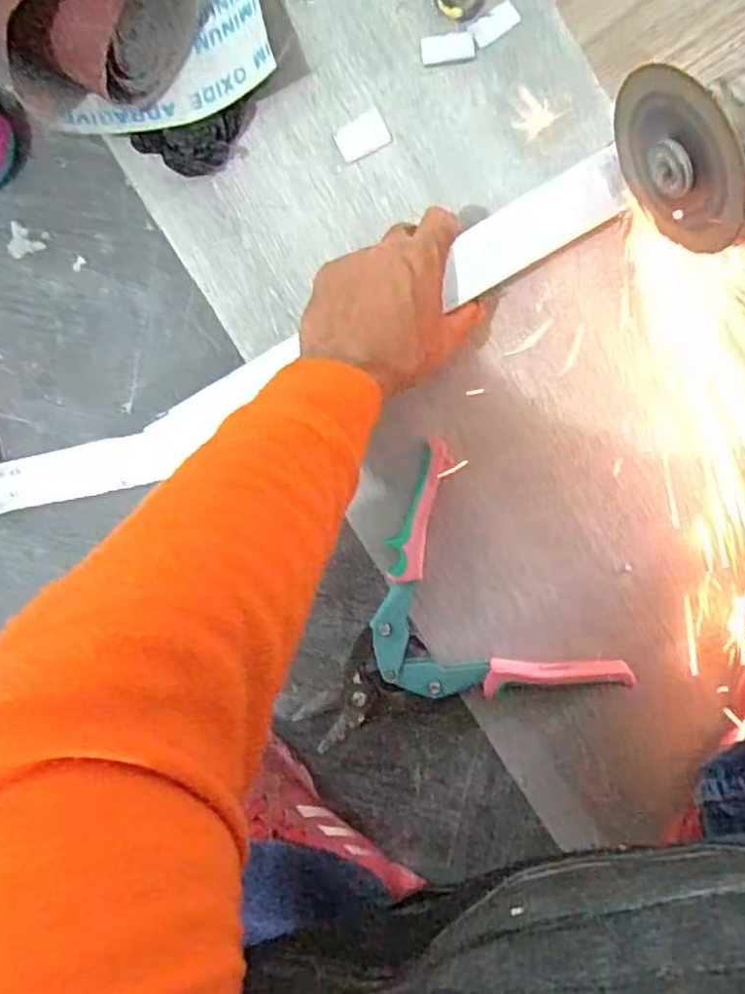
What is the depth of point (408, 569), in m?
0.504
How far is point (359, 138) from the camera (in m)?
0.488
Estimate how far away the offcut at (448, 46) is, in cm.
47.8
